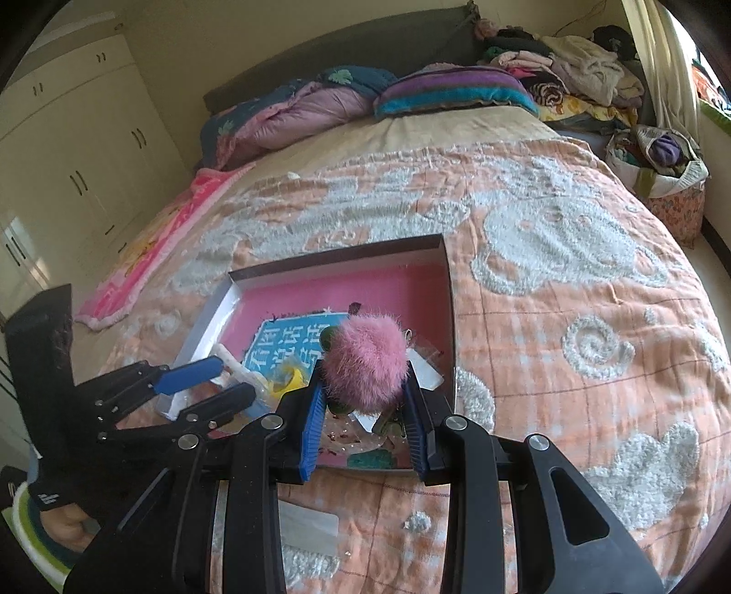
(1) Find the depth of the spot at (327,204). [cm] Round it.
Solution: 50cm
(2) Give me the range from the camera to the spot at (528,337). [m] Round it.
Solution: 0.21m
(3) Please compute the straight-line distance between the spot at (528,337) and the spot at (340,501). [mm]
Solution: 201mm
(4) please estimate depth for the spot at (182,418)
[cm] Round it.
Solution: 12cm
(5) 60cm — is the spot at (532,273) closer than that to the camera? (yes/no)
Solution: yes
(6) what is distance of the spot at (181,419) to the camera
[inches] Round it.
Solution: 5in
